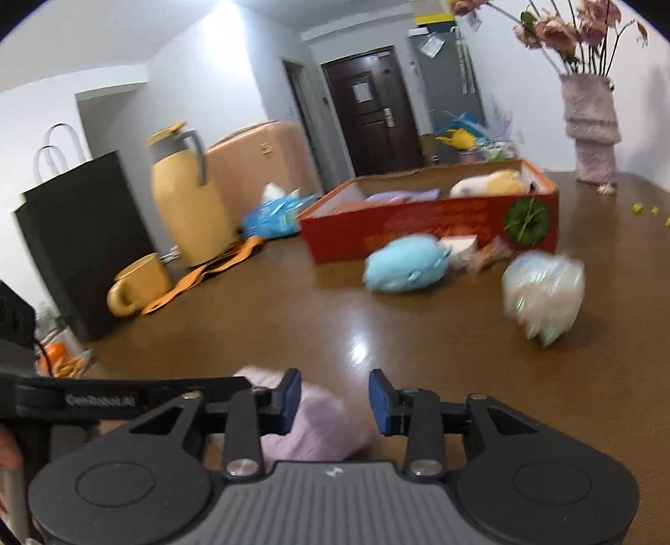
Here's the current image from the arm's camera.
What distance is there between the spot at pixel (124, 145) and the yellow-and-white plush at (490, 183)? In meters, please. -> 4.26 m or so.
